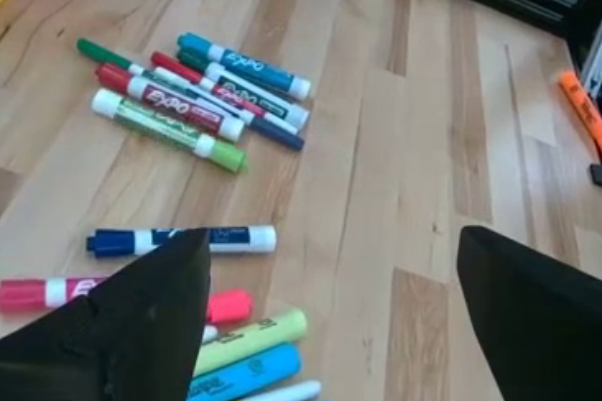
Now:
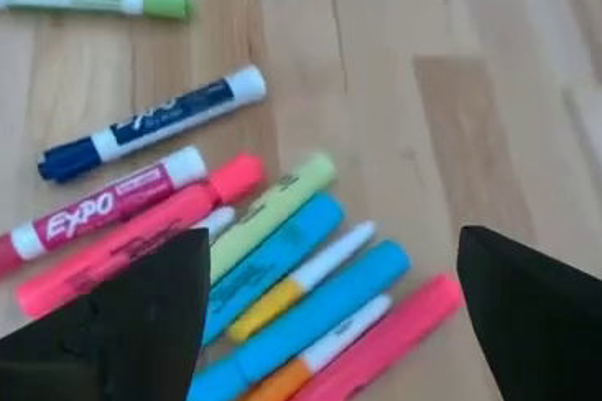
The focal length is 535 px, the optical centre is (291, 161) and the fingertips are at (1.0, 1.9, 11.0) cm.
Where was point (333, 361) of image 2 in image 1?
out of view
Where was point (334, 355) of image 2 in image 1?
out of view
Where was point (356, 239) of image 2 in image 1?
[303, 391]
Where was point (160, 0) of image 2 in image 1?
[224, 153]
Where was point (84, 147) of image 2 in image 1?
[126, 237]
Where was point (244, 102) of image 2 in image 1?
[255, 250]
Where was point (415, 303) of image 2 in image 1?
out of view
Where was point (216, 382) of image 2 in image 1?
out of view
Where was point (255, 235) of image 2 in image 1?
[227, 356]
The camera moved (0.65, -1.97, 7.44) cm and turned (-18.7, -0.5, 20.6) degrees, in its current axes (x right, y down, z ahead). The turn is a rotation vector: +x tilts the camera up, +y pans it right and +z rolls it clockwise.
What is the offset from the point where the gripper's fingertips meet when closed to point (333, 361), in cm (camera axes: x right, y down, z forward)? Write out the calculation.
Match in image 1: out of view, so can't triangulate
Depth by eye ≈ 24.0 cm
Right of the camera = (x - centre x) · depth / focal length = (333 - 291) · 24.0 / 535 = 1.9 cm
Down from the camera = (y - centre y) · depth / focal length = (361 - 161) · 24.0 / 535 = 9.0 cm
Offset = (right, down, depth) - fingertips = (1.9, 9.0, 24.0) - (1.0, 1.9, 11.0) = (0.9, 7.1, 13.0) cm
Between the fingers? no
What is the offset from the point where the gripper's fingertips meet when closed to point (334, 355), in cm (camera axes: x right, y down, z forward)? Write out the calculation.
Match in image 1: out of view, so can't triangulate
Depth by eye ≈ 23.9 cm
Right of the camera = (x - centre x) · depth / focal length = (334 - 291) · 23.9 / 535 = 1.9 cm
Down from the camera = (y - centre y) · depth / focal length = (355 - 161) · 23.9 / 535 = 8.7 cm
Offset = (right, down, depth) - fingertips = (1.9, 8.7, 23.9) - (1.0, 1.9, 11.0) = (0.9, 6.8, 12.9) cm
Between the fingers? no
